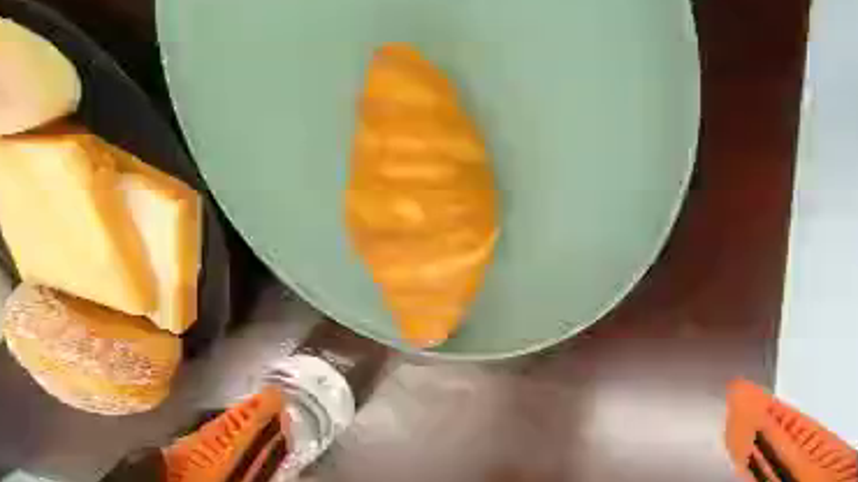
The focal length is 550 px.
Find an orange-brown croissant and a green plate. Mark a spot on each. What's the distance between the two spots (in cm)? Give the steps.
Orange-brown croissant: at (420, 198), depth ≈ 22.7 cm
Green plate: at (286, 10), depth ≈ 24.5 cm
Offset in the image plane ≈ 10.7 cm
Depth offset = 24.5 − 22.7 = 1.8 cm
Straight-line distance = √(offset in the image plane² + depth offset²) = √(10.7² + 1.8²) = 10.9 cm
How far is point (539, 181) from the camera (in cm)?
24.4
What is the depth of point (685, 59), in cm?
19.3
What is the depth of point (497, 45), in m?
0.223
